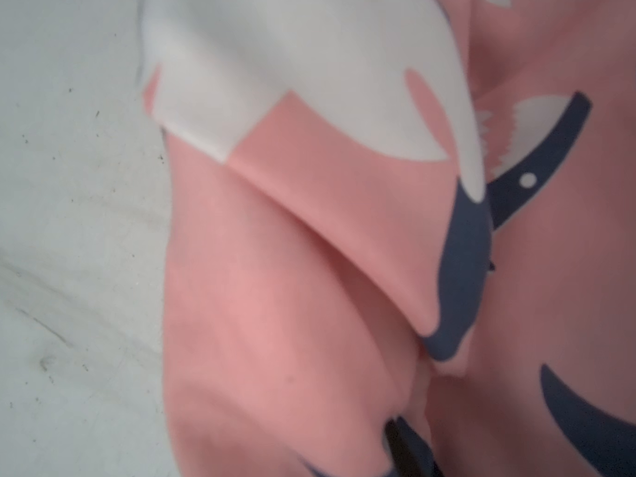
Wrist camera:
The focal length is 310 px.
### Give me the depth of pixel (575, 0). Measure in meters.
0.094 m.

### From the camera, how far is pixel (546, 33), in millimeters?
Depth: 97 mm.

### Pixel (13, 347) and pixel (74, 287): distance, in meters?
They're about 0.046 m apart.

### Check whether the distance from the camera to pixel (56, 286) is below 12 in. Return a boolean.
true

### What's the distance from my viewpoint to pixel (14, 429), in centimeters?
Depth: 14.8 cm.

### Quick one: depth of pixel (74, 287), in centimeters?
Depth: 14.6 cm.

